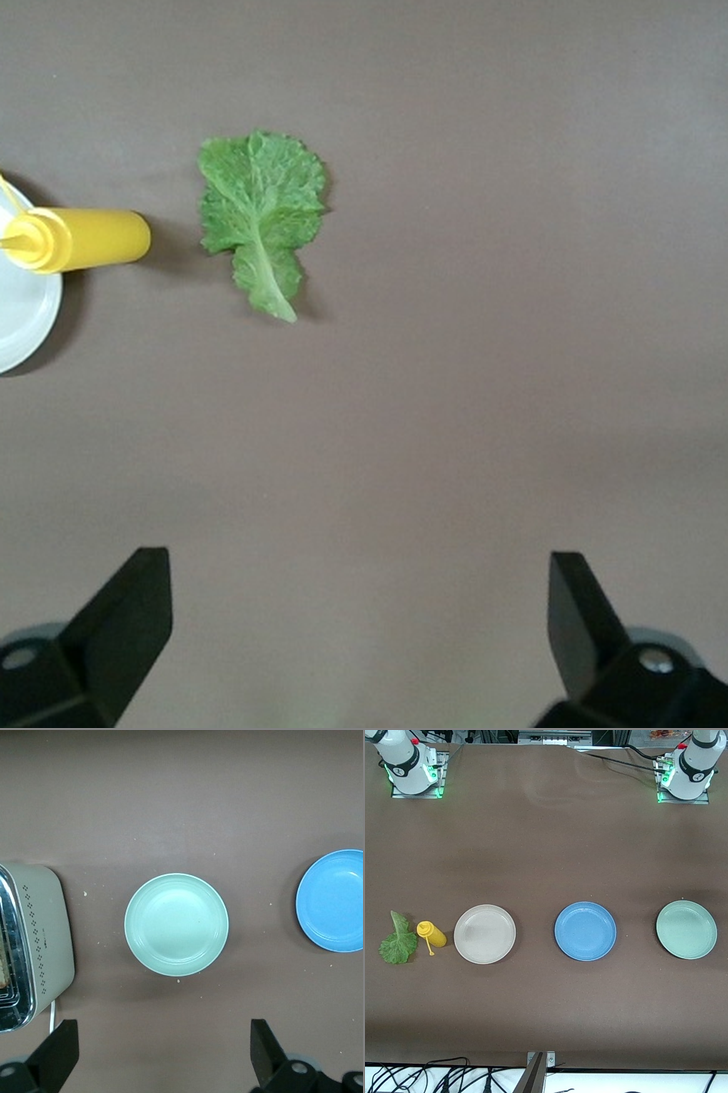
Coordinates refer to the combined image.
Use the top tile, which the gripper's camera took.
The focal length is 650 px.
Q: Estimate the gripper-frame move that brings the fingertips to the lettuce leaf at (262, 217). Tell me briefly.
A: 11.3 centimetres left, 11.2 centimetres up and 41.8 centimetres forward in the gripper frame.
